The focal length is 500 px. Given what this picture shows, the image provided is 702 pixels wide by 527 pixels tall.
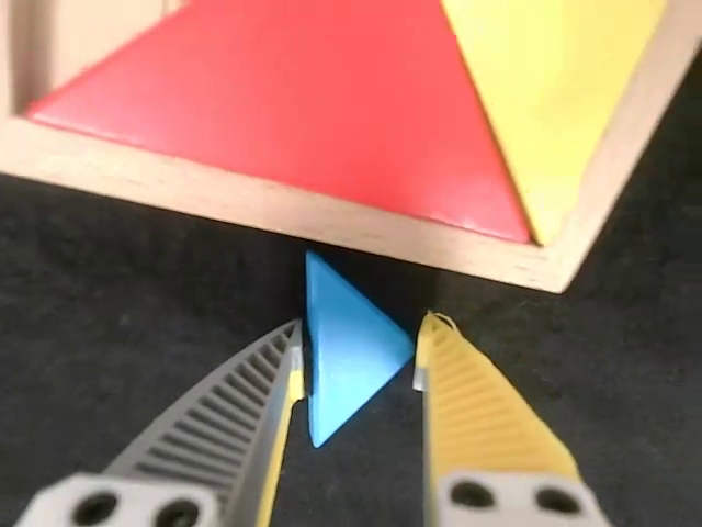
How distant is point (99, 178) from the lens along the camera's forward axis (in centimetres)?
10.2

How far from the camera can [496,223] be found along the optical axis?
110 mm

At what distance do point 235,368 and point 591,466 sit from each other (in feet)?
0.373

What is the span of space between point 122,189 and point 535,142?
0.281 feet

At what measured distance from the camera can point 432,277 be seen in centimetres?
12.0

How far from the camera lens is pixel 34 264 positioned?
4.49 inches

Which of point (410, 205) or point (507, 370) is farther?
point (507, 370)

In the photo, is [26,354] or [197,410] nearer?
[197,410]

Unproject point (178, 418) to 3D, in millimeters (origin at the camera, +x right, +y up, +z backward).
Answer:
(-29, -29, -90)

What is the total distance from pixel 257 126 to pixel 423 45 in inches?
1.38

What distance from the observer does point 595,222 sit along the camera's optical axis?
0.111 metres

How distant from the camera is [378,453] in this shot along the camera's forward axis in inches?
5.61

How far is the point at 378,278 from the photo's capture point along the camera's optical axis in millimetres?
119

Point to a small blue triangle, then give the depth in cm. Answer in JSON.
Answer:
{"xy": [348, 349], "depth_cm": 11.4}

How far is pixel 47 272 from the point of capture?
0.377 feet

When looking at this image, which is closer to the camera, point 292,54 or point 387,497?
point 292,54

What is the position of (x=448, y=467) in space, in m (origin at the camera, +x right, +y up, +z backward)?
(0.018, -0.034, -0.082)

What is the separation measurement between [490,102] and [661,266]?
6.3 cm
